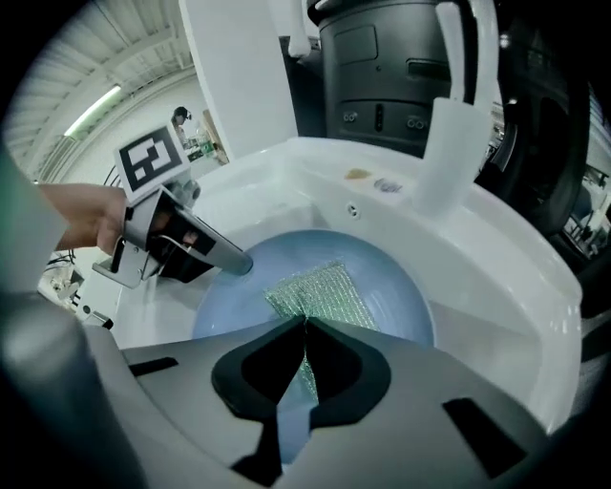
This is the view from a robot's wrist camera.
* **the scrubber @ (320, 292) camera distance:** 11.8 cm
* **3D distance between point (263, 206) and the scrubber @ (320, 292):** 22.7 cm
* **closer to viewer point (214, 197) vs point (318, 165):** point (318, 165)
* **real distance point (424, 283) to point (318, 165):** 25.9 cm
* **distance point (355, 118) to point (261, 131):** 32.5 cm
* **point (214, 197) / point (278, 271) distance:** 28.6 cm
